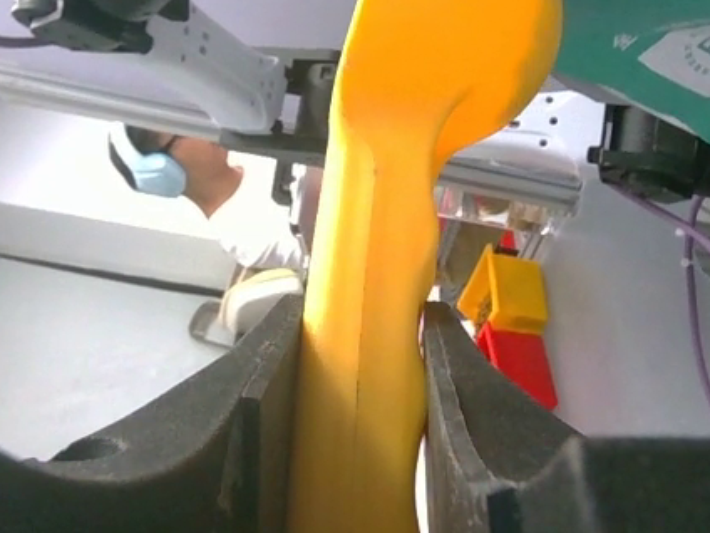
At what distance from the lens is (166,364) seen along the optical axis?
344.3cm

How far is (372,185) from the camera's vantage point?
0.129 meters

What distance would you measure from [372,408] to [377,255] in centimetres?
2.6

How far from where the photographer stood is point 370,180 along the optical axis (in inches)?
5.09

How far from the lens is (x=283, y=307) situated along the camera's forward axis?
0.131m

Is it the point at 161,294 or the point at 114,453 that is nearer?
the point at 114,453

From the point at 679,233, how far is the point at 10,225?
11.338 feet

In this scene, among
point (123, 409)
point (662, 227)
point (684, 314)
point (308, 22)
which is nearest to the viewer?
point (684, 314)

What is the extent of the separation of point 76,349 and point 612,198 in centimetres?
305.0

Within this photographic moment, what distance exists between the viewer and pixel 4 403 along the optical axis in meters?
3.181

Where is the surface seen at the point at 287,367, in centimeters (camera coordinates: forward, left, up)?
(10.9, 1.0, -1.5)

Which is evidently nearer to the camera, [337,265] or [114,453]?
[114,453]

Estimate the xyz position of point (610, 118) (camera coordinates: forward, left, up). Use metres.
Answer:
(0.525, -0.191, 0.110)

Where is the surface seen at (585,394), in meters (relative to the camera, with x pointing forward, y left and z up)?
(0.817, -0.261, -0.144)

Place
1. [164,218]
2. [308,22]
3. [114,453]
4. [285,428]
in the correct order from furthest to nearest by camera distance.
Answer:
[164,218] > [308,22] > [285,428] > [114,453]

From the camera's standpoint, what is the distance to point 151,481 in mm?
52

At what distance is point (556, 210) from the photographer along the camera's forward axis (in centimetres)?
94.3

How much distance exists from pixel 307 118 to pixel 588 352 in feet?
1.441

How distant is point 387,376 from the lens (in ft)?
0.382

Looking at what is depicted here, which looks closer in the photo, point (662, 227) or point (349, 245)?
point (349, 245)

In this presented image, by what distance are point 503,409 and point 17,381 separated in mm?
3521

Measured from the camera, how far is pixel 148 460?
6.8cm

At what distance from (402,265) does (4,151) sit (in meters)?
3.943
